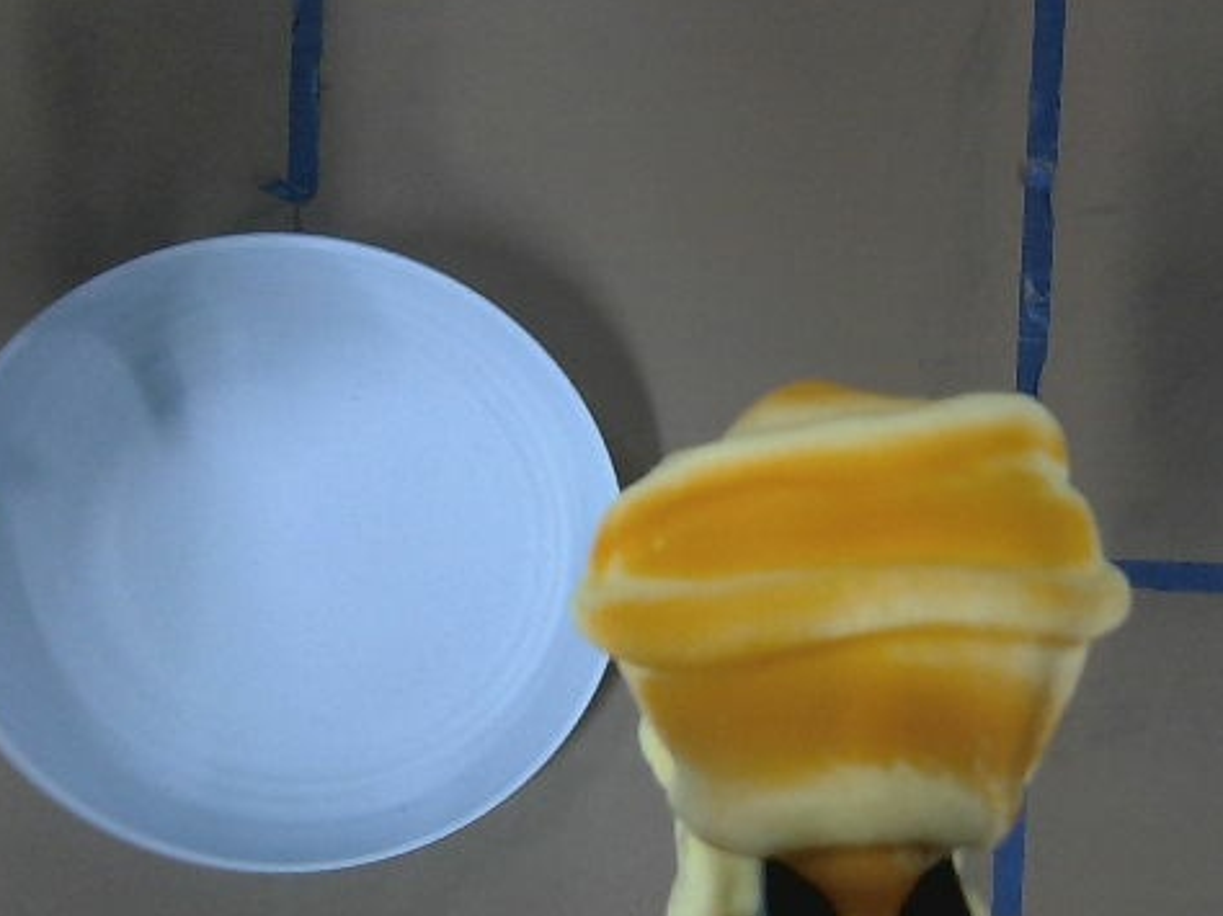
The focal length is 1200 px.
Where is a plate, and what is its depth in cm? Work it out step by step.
Pixel: (264, 558)
Edge pixels: (252, 869), (289, 236)
Span in pixels = √((289 − 252)² + (869 − 236)²) = 634 px
Real span ≈ 20.9 cm
Depth = focal length × real span / span in pixels = 1200 × 20.9 / 634 = 39.6 cm
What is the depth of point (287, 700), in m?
0.404
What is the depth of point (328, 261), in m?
0.381
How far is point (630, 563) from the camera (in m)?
0.132
